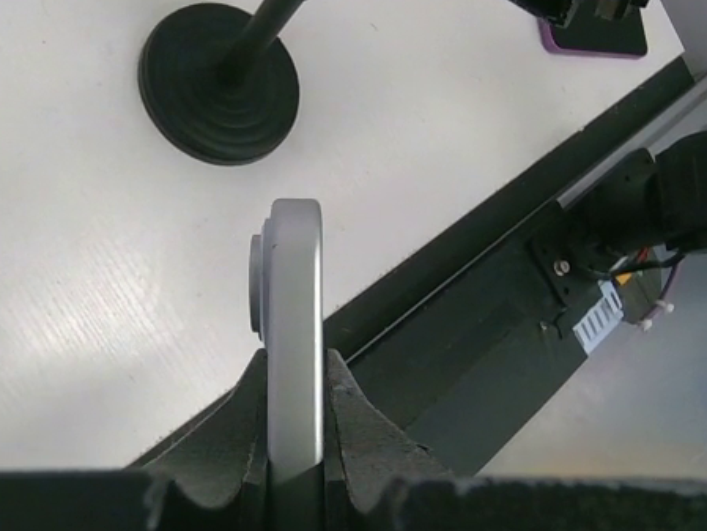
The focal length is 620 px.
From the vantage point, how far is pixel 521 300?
20.85 inches

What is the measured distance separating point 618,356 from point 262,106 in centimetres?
39.5

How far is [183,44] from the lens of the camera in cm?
40.4

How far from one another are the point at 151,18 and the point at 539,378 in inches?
15.97

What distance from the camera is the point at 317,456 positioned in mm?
89

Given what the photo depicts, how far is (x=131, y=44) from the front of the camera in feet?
1.312

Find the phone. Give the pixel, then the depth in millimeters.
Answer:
[293,279], 99 millimeters

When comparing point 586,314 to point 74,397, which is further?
point 586,314

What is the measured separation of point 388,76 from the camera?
502 mm

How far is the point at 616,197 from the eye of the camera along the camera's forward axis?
0.547 m

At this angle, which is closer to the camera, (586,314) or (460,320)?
(460,320)

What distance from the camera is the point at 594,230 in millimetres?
567

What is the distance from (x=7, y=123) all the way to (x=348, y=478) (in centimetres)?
36.5

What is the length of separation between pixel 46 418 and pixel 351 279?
22.4cm

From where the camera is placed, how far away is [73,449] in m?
0.344

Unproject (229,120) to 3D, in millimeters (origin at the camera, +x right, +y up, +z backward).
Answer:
(-83, 97, -411)

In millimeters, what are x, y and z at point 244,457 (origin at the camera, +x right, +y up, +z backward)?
(-15, -26, -81)

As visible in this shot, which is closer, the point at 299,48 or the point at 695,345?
the point at 299,48
